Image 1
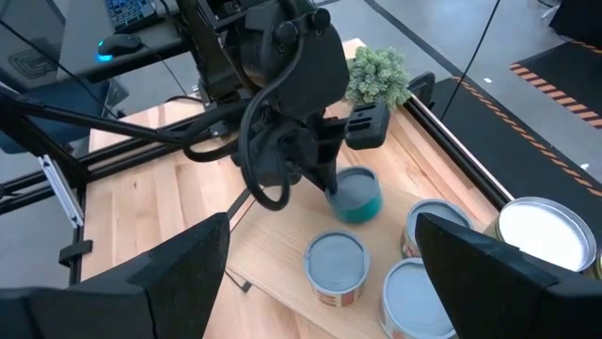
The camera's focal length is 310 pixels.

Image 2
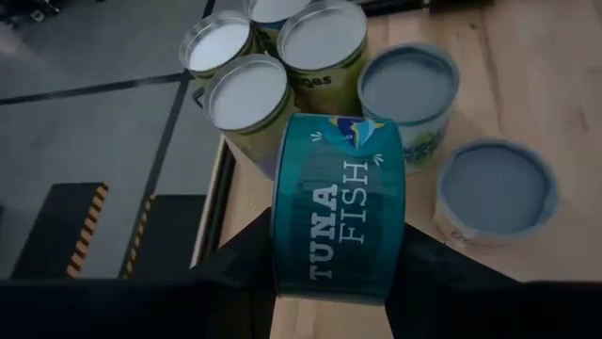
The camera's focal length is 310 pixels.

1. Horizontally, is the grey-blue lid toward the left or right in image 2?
right
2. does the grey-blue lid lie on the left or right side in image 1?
right
